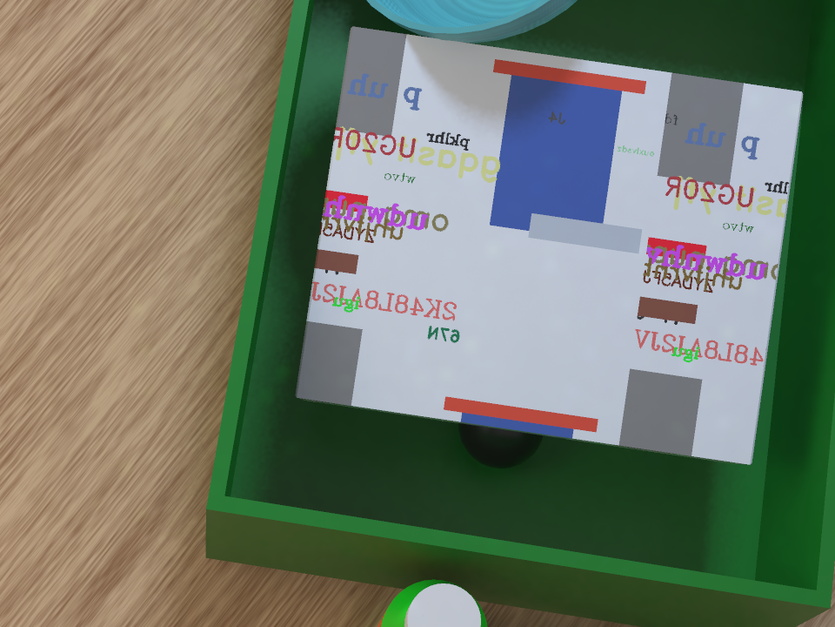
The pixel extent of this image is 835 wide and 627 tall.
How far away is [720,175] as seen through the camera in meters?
0.961

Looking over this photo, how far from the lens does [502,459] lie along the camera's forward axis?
101.7 centimetres

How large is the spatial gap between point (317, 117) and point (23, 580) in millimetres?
261

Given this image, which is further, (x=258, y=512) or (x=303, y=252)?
(x=303, y=252)

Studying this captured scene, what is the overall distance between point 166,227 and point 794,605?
1.142ft

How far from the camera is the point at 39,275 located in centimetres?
105.3

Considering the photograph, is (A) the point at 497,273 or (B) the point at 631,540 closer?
(A) the point at 497,273

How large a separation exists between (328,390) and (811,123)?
0.290 m

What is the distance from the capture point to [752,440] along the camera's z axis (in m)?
0.954

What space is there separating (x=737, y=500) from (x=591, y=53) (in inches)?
9.14

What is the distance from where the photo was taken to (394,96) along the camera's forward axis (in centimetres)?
96.4

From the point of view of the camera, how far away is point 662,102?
963 millimetres

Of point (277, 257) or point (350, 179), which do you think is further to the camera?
point (277, 257)

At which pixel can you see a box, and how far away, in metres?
[550,246], 0.960 metres

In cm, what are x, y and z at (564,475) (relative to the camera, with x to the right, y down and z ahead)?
(6.9, 7.6, 104.7)

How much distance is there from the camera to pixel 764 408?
3.493 ft

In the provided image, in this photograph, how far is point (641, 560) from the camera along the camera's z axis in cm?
103.9

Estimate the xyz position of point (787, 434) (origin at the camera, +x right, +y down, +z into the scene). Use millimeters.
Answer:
(169, 56, 1023)
